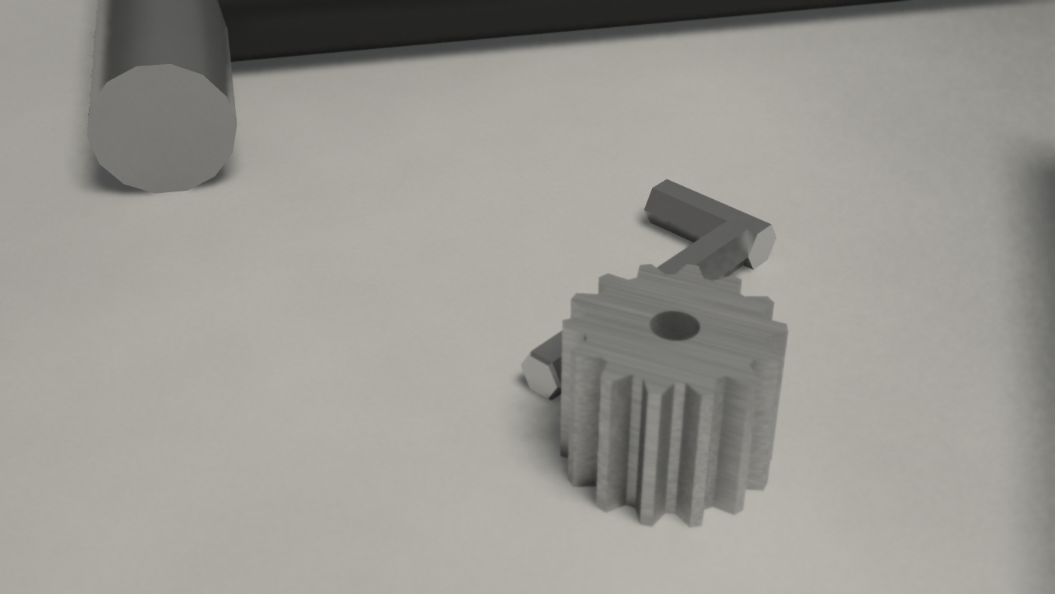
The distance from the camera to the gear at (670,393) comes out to 188 mm.
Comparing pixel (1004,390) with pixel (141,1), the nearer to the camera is pixel (1004,390).
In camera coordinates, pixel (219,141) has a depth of 269 mm.
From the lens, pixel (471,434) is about 215 mm away.
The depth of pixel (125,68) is 258 mm.
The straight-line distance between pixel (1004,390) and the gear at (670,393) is 66 mm.
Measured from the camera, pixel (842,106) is 301 mm away.
